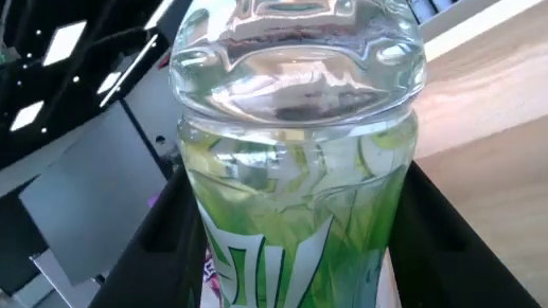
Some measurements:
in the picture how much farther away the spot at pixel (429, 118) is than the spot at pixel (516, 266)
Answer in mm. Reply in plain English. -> My estimate is 214 mm.
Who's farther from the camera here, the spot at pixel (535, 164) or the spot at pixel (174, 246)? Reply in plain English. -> The spot at pixel (535, 164) is the farther one.
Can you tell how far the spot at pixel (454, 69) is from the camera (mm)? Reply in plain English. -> It's 464 mm away.
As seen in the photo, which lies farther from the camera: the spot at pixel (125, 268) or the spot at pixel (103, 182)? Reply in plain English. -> The spot at pixel (103, 182) is further.
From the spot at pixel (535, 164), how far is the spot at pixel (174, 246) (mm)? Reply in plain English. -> That's roughly 434 mm.
